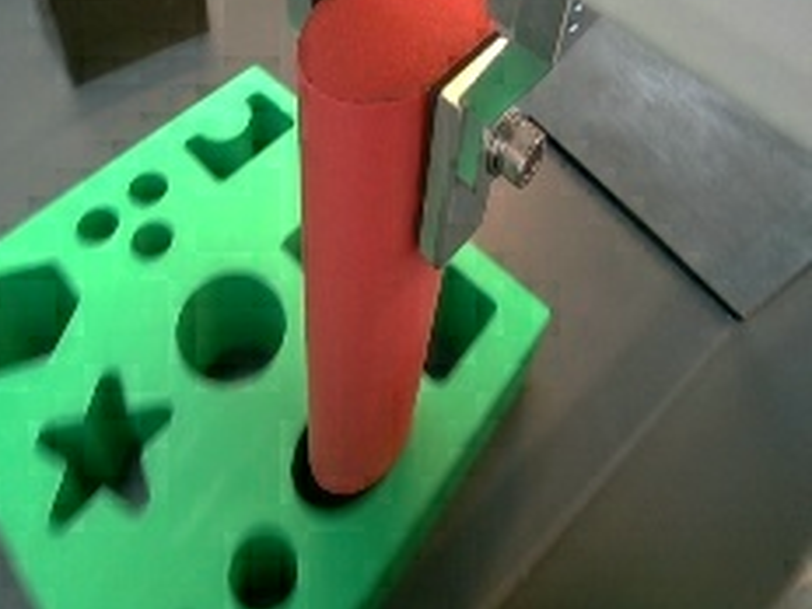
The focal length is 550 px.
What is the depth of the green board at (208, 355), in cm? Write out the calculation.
Physical size ≈ 22.8 cm
Endpoints: (88, 182), (376, 596)
Size in pixels = √((376 − 88)² + (596 − 182)²) = 504 px
Distance from the camera = focal length × physical size / size in pixels = 550 × 22.8 / 504 = 24.9 cm
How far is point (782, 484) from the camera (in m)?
0.156
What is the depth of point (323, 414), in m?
0.190
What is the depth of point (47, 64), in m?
0.446
